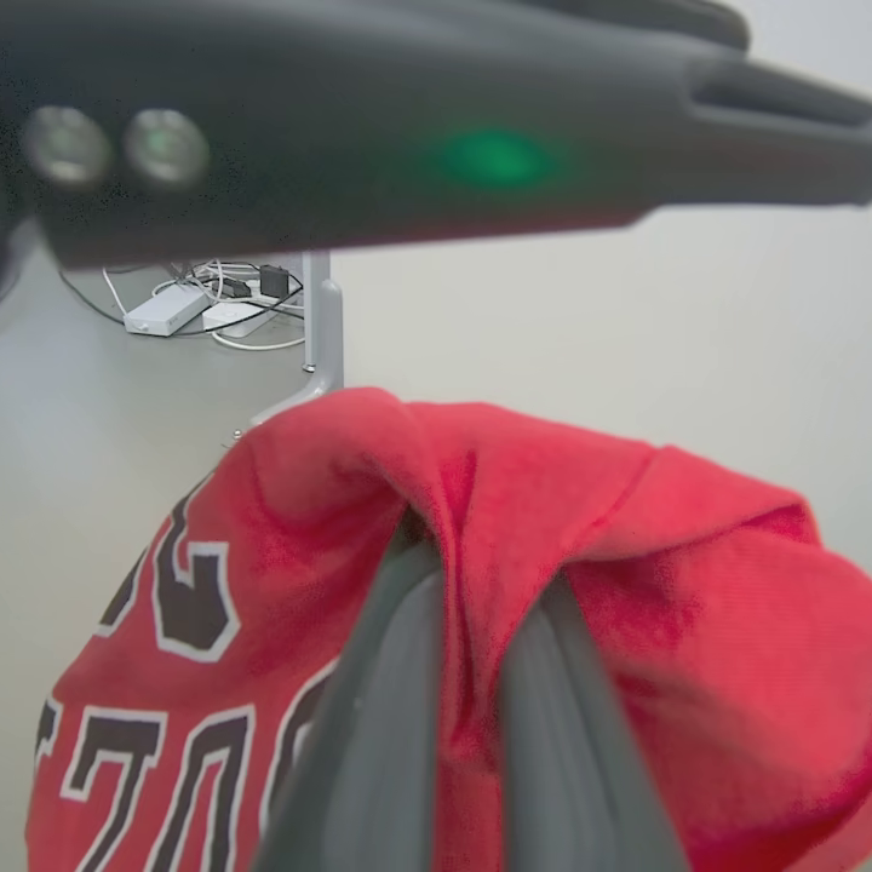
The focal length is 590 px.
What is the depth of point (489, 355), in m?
0.72
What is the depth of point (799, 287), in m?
0.50
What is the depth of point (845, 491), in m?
0.54
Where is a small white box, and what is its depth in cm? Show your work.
Location: (170, 310)
Edges: (134, 332), (202, 290)
Span in the image = √((202 - 134)² + (332 - 290)²) = 80 px
Actual span ≈ 16.9 cm
Distance = focal length × actual span / span in the image = 590 × 16.9 / 80 = 124.6 cm
